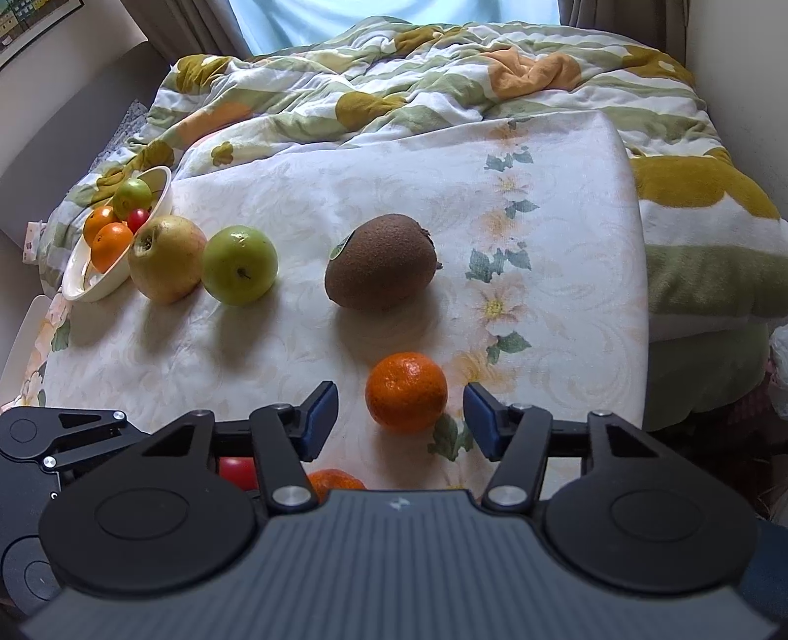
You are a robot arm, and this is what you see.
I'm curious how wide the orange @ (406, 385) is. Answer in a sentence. For the orange @ (406, 385), the width is 3.5 centimeters.
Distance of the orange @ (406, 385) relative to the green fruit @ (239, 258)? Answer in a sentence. The segment joining the green fruit @ (239, 258) and the orange @ (406, 385) has a length of 13.0 centimeters.
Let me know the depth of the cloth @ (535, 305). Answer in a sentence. From the viewpoint of this photo, the cloth @ (535, 305) is 18.0 centimeters away.
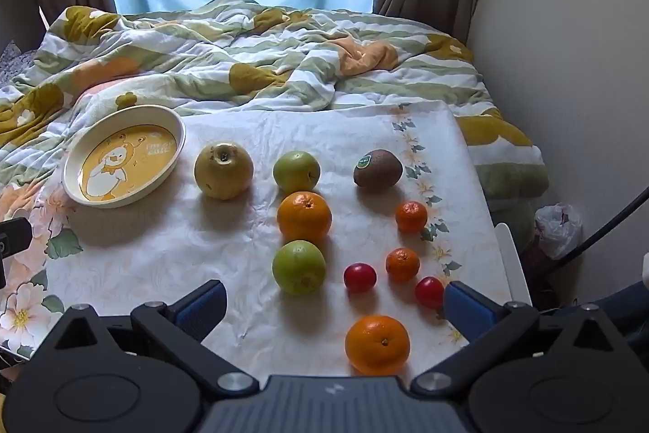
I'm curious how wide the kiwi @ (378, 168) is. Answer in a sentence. For the kiwi @ (378, 168), the width is 5.6 centimeters.
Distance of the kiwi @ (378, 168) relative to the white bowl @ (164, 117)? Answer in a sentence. The segment joining the white bowl @ (164, 117) and the kiwi @ (378, 168) has a length of 32.1 centimeters.
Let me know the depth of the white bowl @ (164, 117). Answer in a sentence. From the viewpoint of this photo, the white bowl @ (164, 117) is 44.9 centimeters away.
